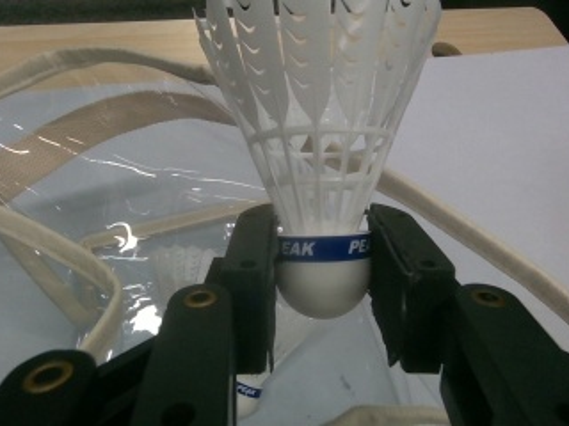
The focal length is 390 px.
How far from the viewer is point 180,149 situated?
0.333 m

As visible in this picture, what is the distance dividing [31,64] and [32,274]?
11.5 cm

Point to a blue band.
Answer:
(322,249)

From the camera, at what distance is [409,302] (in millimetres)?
75

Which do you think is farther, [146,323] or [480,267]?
[480,267]

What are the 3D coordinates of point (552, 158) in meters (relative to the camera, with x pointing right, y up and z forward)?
(0.313, 0.064, 0.448)

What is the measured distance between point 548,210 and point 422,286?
42.9 cm

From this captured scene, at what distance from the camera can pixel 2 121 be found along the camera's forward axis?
0.301 metres

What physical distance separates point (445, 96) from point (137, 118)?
35.2cm

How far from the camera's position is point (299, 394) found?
0.280 m

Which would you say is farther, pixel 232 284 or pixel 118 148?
pixel 118 148

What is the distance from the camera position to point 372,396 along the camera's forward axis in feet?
0.961

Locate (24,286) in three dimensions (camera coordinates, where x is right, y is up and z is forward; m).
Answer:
(-0.183, -0.052, 0.270)

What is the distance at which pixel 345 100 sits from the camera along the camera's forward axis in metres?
0.078

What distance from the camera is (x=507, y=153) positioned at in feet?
1.420

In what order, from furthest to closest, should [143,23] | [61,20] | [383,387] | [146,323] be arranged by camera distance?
[61,20] → [143,23] → [383,387] → [146,323]

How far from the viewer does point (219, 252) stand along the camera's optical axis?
30.6cm

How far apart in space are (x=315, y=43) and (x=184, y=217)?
10.06 inches
